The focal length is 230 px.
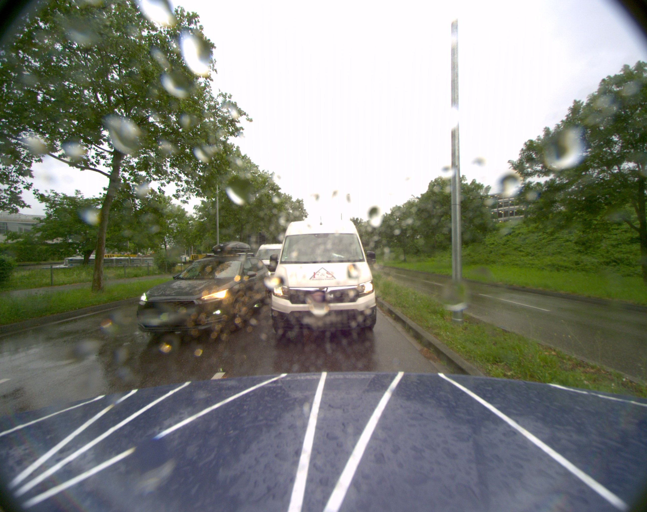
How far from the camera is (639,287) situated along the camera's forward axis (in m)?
9.65

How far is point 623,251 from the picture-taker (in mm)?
14430

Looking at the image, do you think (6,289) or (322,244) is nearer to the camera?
(322,244)

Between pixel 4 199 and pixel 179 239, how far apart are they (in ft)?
139

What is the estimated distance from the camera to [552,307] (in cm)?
1003

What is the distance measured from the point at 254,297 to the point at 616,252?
22.4m

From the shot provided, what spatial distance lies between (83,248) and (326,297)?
99.0 ft

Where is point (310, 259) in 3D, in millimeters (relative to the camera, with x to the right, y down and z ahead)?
(-367, 32, 5991)

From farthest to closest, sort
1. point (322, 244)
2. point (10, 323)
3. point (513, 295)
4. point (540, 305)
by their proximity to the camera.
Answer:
point (513, 295), point (540, 305), point (10, 323), point (322, 244)

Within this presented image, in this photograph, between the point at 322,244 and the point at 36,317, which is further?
the point at 36,317

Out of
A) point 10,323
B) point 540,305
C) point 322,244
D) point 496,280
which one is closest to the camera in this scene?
point 322,244

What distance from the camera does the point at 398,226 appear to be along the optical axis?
36.6 metres

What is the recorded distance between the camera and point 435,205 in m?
26.7

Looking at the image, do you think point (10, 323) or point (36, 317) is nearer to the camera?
point (10, 323)

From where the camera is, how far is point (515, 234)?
2720 centimetres

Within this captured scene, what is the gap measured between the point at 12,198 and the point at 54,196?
69.7 ft

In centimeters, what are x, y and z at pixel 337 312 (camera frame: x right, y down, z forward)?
(21, 85, 360)

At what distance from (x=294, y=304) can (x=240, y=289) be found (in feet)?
6.23

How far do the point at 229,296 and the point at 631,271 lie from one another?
20067 mm

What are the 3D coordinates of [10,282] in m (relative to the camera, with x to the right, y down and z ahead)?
(-18.23, 1.36, 13.19)

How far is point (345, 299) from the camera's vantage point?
152 inches

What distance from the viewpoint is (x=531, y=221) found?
11829 millimetres

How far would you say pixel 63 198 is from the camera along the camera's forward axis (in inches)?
867
